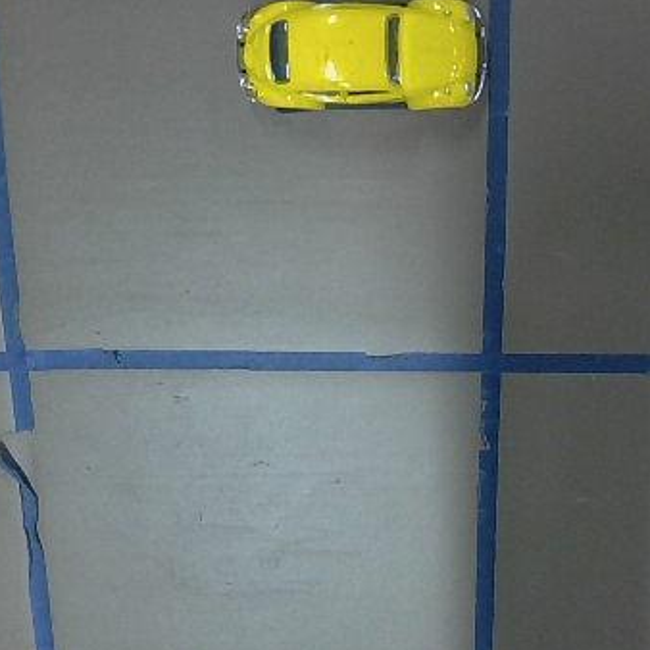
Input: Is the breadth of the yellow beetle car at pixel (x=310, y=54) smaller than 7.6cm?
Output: Yes
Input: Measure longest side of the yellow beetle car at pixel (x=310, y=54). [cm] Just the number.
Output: 11.2
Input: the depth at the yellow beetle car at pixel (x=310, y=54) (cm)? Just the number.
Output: 38.8
